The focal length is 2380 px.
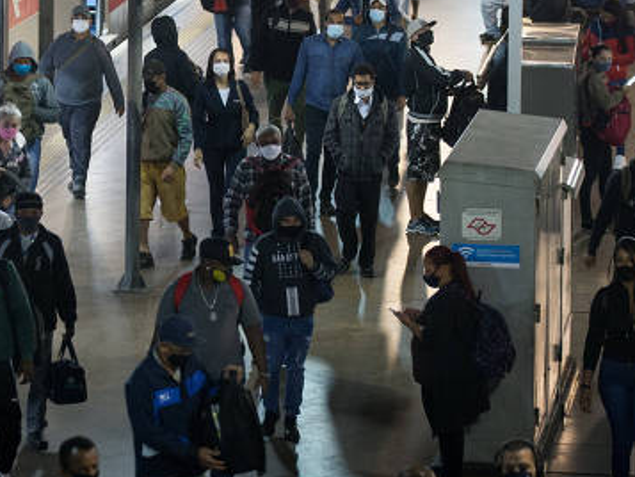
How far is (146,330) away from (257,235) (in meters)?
1.24

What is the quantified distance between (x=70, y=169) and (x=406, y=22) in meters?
3.40

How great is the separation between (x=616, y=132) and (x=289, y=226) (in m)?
5.93

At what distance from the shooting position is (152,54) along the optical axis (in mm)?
18297

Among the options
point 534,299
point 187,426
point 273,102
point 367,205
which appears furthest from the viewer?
point 273,102

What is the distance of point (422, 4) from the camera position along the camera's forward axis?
28.6 m

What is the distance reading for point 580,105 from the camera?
18.4 m

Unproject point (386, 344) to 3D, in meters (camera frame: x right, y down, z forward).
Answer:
(0.46, 0.70, 15.83)

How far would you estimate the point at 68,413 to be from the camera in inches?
566

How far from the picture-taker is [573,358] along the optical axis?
620 inches

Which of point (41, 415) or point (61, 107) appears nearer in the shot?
point (41, 415)

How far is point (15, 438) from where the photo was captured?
12.7 metres

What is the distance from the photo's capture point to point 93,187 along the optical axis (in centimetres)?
1996

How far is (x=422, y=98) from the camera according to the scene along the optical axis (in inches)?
709

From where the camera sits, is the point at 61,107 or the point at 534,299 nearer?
the point at 534,299

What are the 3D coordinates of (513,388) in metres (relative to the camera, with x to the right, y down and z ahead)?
(1.08, 0.83, 13.27)

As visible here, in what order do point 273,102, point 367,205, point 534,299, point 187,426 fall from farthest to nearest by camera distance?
point 273,102
point 367,205
point 534,299
point 187,426

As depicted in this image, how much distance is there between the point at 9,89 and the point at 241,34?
6.26m

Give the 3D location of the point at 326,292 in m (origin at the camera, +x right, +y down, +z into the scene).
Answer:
(0.05, 0.31, 13.45)

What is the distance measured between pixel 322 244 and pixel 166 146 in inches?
168

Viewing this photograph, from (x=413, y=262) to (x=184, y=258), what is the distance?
1720 millimetres

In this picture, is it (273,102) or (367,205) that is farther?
(273,102)

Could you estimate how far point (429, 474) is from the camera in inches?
373
